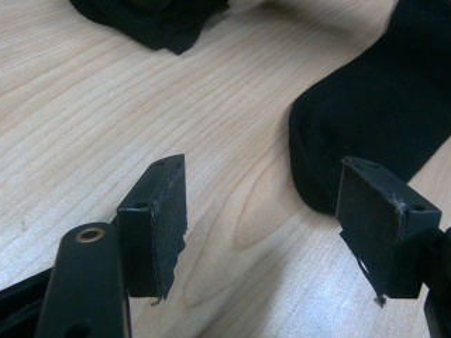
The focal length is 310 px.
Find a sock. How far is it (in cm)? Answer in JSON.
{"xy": [381, 111], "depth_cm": 17.9}
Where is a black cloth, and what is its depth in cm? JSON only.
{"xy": [165, 26], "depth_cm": 16.5}
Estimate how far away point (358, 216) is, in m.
0.086
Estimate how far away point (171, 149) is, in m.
0.137
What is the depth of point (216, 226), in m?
0.122
